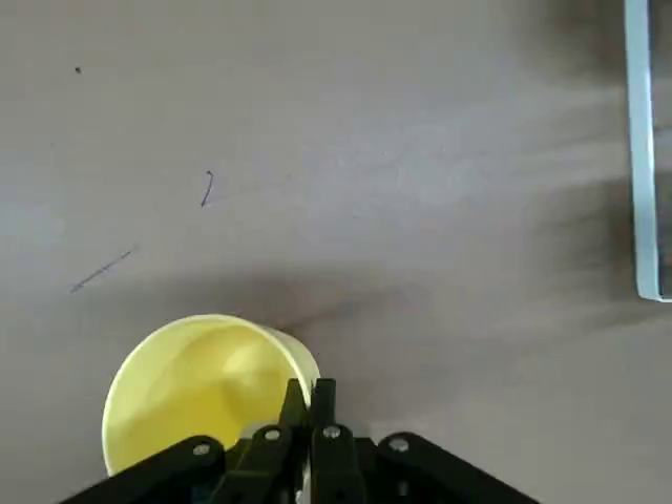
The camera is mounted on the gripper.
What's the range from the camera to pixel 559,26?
Approximately 22.4 centimetres
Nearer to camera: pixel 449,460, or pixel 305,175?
Pixel 449,460
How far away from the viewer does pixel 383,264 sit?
Approximately 23.1 centimetres
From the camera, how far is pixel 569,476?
Approximately 23.7 centimetres
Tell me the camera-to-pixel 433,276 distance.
Approximately 23.1 centimetres
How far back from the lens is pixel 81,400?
Approximately 23.3 centimetres
